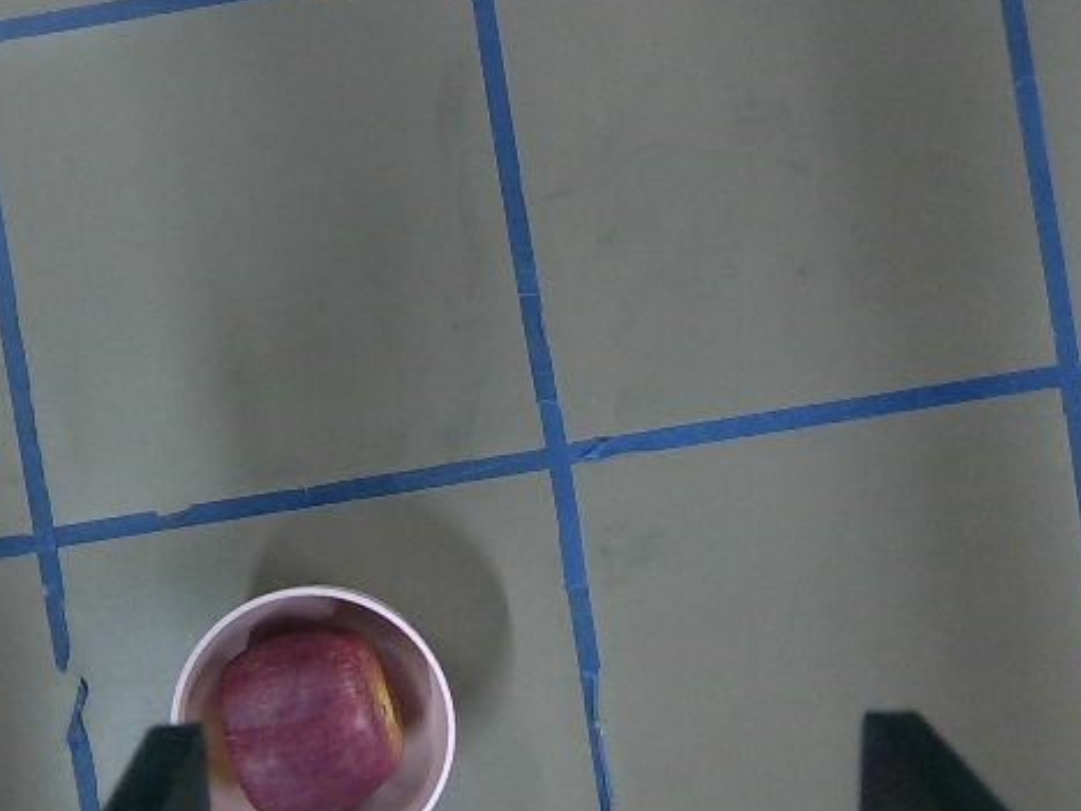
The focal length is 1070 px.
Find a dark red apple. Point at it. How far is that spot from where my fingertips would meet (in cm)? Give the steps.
Where the fingertips would meet: pixel (528, 743), depth ~ 16.0 cm
Dark red apple: pixel (312, 728), depth ~ 43.7 cm
Ahead = object depth - fingertip depth = 43.7 - 16.0 = 27.7 cm
Right of the fingertips ~ -6.7 cm
Down from the fingertips ~ 9.4 cm
Total distance = sqrt(ahead**2 + right**2 + down**2) = sqrt(27.7**2 + (-6.7)**2 + 9.4**2) = 30.0 cm
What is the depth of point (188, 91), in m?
0.50
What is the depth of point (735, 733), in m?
0.50
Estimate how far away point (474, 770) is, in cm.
50.4
